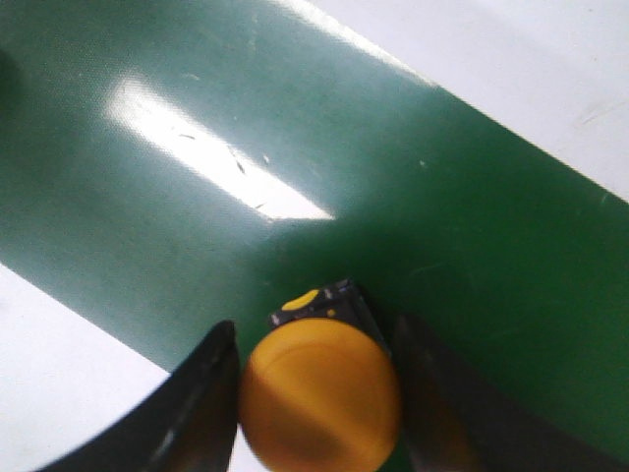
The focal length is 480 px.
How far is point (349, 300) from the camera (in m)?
0.14
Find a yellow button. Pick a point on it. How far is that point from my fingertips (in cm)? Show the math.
Where the fingertips would meet: pixel (324, 357), depth: about 11.7 cm
Yellow button: pixel (319, 398), depth: about 9.7 cm
Forward = object depth - fingertip depth = 9.7 - 11.7 = -2.0 cm
Right of the fingertips: about -0.1 cm
Down from the fingertips: about 0.3 cm
Distance = sqrt(forward^2 + right^2 + down^2) = sqrt((-2.0)^2 + (-0.1)^2 + 0.3^2) = 2.0 cm
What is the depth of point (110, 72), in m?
0.19
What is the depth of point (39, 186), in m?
0.19
